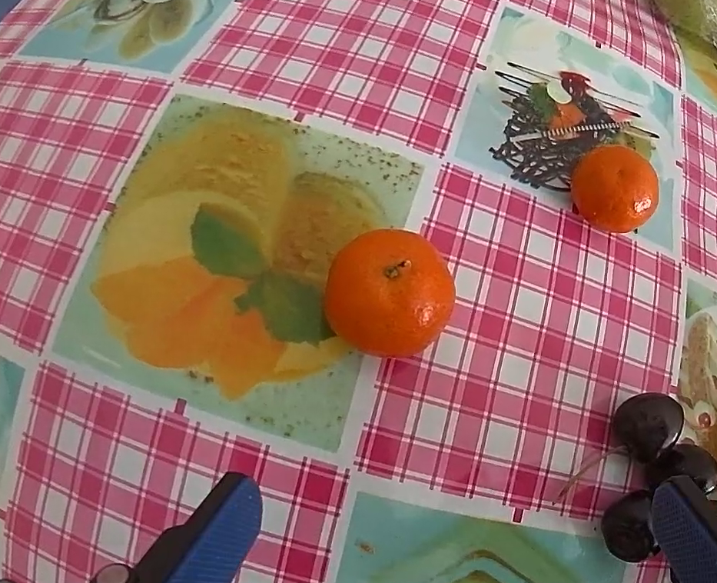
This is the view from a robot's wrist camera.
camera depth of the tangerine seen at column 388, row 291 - 13.2 cm.
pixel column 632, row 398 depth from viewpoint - 15.1 cm.
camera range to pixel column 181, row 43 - 19.2 cm.
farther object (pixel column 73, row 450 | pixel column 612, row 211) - Pixel column 612, row 211.
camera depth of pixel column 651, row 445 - 14.0 cm.
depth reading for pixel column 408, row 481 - 14.6 cm.
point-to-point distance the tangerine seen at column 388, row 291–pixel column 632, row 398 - 10.3 cm.
